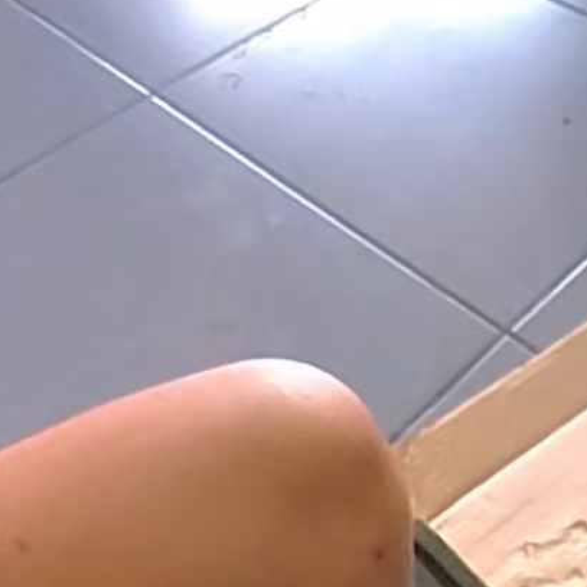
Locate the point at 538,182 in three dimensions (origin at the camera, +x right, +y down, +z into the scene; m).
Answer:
(0.227, -0.103, 0.903)

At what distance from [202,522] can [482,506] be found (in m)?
0.28

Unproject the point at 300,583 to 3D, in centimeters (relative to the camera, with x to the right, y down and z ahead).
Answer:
(0.3, 11.4, 39.9)

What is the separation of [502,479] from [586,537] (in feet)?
0.20

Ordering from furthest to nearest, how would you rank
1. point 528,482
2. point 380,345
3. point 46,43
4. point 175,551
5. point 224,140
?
point 46,43, point 224,140, point 380,345, point 528,482, point 175,551

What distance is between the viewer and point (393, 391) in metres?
0.69

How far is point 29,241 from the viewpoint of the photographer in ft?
2.57

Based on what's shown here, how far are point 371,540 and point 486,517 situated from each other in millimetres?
231

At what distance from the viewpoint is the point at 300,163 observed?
91.7cm

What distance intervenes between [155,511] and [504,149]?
60.1 cm

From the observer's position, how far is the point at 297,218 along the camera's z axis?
78.9 cm

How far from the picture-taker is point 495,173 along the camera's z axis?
0.90 metres

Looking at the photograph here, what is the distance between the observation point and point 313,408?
0.41 meters

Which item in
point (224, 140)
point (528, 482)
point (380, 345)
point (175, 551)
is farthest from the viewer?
point (224, 140)

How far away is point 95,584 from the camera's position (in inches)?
15.65

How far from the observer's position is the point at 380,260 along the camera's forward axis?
764 mm

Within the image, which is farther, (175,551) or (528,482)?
(528,482)

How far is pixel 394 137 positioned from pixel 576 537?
0.42 metres

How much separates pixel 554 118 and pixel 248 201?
0.30 m

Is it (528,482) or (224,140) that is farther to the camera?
(224,140)

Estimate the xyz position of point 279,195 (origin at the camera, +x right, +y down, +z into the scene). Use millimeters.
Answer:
(-12, -82, 811)

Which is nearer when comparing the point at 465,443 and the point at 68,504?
the point at 68,504

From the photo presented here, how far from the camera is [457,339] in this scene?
0.71m
